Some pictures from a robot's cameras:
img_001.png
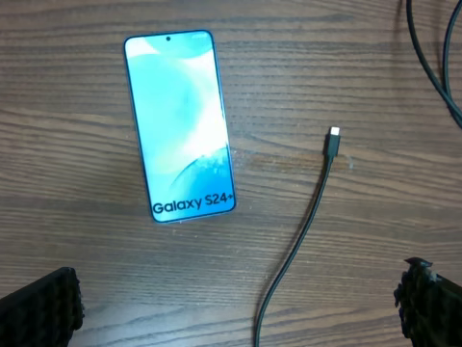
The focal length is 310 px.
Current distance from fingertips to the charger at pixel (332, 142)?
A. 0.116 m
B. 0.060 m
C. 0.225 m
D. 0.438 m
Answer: C
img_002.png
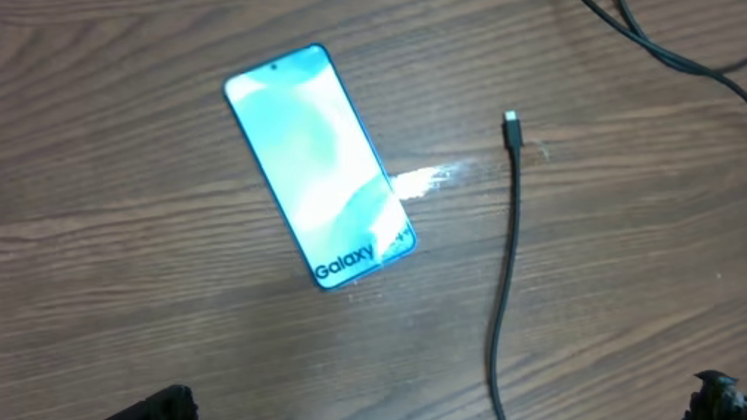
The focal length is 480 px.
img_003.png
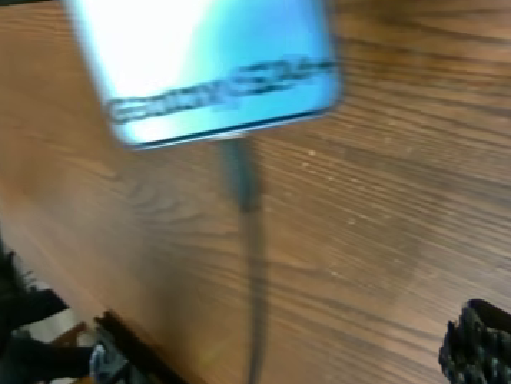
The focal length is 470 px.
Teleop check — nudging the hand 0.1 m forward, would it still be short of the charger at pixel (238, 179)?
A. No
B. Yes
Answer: B
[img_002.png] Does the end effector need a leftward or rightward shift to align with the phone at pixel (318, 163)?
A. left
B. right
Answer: A
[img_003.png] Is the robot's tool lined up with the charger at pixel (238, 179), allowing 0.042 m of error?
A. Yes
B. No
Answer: B
